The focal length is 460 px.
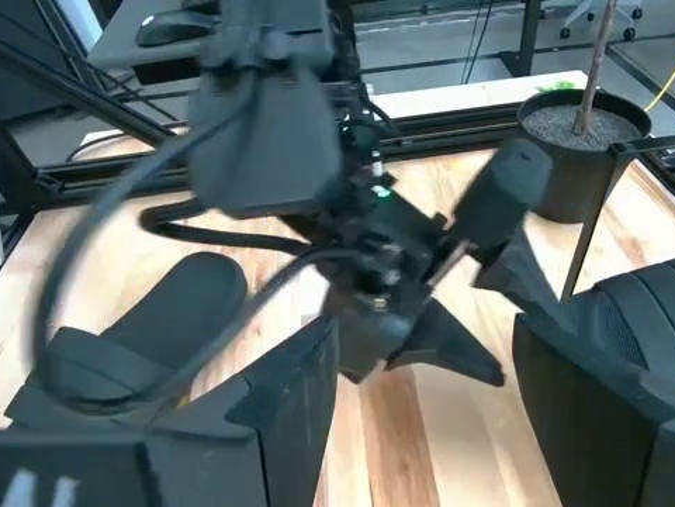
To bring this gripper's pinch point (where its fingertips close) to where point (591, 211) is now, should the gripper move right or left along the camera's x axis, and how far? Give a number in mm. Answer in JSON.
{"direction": "right", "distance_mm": 121}

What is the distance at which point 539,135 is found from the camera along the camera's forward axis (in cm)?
40.5

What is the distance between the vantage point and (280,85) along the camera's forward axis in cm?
17.7

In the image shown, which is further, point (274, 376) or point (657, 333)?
point (657, 333)

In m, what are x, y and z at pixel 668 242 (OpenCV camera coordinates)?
(0.318, -0.010, 0.403)

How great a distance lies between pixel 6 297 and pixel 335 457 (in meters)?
0.37

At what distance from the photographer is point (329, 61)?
179 millimetres

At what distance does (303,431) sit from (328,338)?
2.1cm

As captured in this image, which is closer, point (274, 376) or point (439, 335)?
point (274, 376)

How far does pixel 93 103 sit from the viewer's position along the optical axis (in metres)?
0.49

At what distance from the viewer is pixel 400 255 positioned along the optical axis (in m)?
0.21

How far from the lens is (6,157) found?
20.82 inches

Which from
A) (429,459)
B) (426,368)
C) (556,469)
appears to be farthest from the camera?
(426,368)

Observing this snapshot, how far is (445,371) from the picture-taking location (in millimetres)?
346

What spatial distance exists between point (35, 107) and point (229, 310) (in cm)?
288.5

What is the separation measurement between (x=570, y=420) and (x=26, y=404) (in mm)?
354

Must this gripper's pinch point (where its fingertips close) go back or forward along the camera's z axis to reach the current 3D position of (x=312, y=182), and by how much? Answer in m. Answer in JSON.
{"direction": "forward", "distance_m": 0.056}

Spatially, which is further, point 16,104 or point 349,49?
point 16,104

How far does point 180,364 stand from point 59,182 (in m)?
0.36

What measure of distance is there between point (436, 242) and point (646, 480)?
0.17m

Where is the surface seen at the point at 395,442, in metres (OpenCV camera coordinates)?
(0.041, 0.131, 0.312)

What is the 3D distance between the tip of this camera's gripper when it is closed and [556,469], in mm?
38

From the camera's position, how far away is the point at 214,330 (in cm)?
38.1

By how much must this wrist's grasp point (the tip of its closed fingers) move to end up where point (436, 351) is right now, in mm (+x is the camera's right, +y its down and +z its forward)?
(36, 39, 160)

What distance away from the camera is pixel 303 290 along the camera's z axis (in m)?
0.43

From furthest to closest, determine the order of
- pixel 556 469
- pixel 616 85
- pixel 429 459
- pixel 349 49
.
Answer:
pixel 616 85
pixel 429 459
pixel 349 49
pixel 556 469

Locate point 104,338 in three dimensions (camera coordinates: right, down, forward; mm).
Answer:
(-161, 60, 338)
